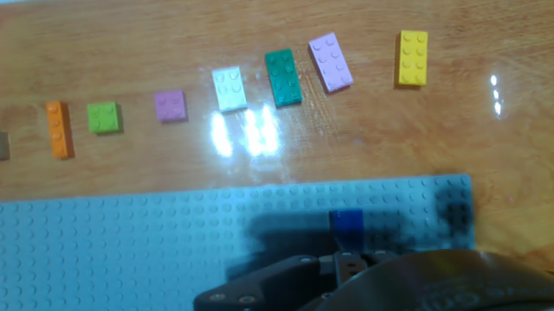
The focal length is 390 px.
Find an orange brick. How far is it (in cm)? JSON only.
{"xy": [57, 130], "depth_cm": 22.1}
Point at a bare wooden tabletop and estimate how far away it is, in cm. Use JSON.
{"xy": [259, 164], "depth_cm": 23.4}
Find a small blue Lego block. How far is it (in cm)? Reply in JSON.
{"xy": [347, 222], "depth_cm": 22.1}
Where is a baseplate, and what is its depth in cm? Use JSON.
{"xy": [130, 242], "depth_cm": 22.5}
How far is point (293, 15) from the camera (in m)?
0.241
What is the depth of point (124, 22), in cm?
23.5
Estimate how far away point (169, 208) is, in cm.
22.7
